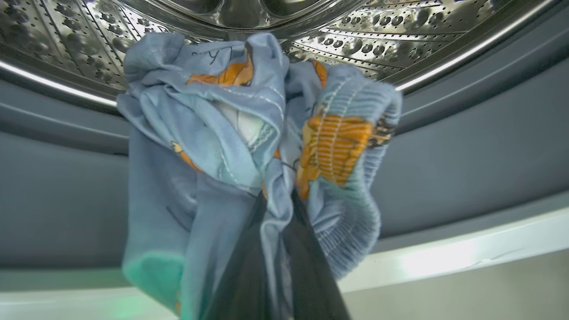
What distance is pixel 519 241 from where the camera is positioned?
0.421 ft

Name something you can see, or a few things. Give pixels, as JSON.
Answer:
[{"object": "garment", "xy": [213, 134]}, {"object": "gasket", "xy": [466, 156]}, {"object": "steel drum", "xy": [67, 40]}]

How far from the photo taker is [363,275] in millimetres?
161

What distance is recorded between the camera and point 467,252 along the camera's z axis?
141 mm
